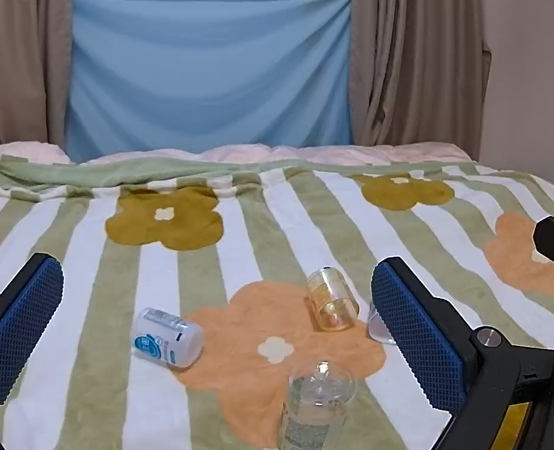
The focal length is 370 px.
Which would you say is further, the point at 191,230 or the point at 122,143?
the point at 122,143

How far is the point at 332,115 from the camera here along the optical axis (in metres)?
1.335

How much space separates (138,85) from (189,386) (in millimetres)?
1019

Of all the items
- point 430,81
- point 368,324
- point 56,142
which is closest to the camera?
point 368,324

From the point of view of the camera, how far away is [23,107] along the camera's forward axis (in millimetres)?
869

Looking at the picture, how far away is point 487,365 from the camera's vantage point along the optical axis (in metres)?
0.067

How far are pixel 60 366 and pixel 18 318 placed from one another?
414 millimetres

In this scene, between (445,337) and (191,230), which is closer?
(445,337)

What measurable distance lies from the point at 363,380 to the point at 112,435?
0.965 ft

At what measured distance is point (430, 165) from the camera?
99.4 cm

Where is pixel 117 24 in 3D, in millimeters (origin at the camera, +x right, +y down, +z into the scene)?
(-512, -649, 1005)

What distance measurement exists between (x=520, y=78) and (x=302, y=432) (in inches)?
49.35

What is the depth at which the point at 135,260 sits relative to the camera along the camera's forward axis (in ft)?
2.140

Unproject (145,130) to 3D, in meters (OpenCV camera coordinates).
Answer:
(-0.439, -0.315, 1.165)

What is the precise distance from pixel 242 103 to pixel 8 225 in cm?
85.9

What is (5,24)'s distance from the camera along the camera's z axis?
2.417ft

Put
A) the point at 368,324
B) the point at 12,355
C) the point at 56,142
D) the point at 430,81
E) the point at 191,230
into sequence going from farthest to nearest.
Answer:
the point at 430,81, the point at 56,142, the point at 191,230, the point at 368,324, the point at 12,355

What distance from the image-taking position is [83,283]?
1.845 feet

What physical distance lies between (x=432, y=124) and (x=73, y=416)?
1.404m

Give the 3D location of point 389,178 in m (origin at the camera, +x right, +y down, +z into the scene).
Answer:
(0.294, -0.113, 0.930)

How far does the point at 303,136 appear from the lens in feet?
4.377

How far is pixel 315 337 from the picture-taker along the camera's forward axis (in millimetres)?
503
